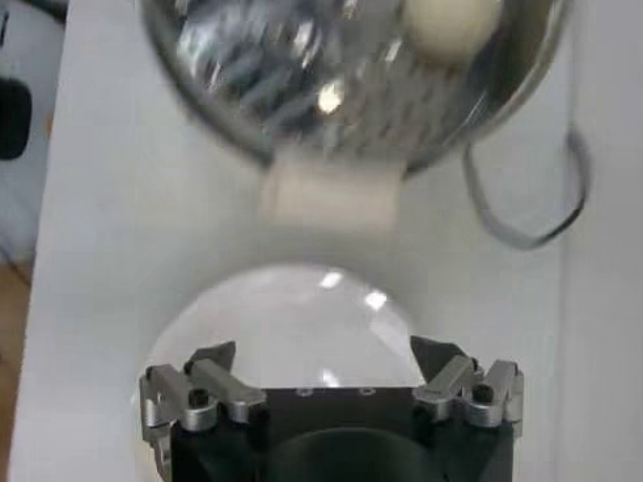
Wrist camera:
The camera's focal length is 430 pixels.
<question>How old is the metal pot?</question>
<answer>The photo can't show how old it is.</answer>
<question>Depth estimate for the spot at 225,430, please. Reply in plain English.</question>
<answer>Its depth is about 0.143 m.</answer>
<question>camera distance: the plate near 278,316 less than the steamer near 278,92? True or false?</question>
<answer>false</answer>
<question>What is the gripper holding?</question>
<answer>Nothing that can be seen</answer>
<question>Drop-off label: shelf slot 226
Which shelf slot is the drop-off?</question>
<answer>The drop-off is shelf slot 226.</answer>
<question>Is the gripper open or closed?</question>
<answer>Open</answer>
